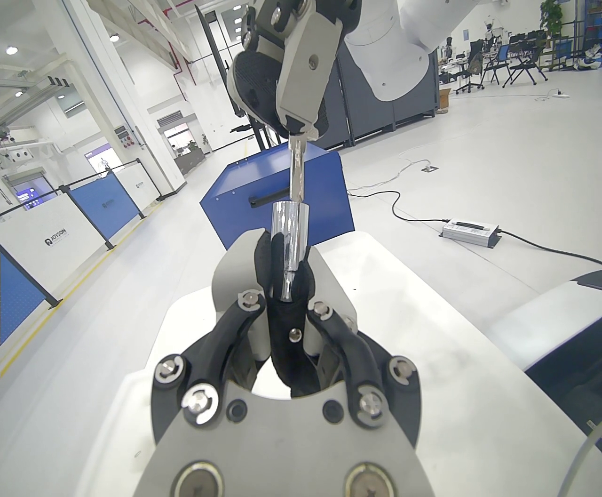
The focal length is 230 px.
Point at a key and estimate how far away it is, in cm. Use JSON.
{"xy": [296, 174], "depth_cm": 12.0}
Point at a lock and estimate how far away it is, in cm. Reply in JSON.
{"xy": [290, 234], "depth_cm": 11.3}
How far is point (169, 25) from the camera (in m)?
4.990
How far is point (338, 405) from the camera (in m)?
0.061
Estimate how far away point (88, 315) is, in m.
2.092
